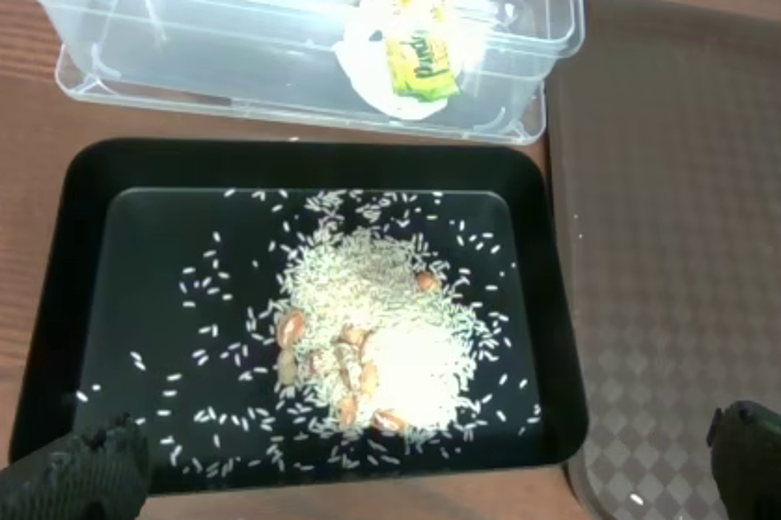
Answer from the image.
Question: Right or left: which way to slide the gripper toward the black tray near <148, 211>? Tell me briefly.
Answer: Left, I think.

Question: Report the distance the black tray near <148, 211> lies ahead of the fingertips along the gripper's heading. (in mm) Tell me briefly.
Answer: Close to 256 millimeters.

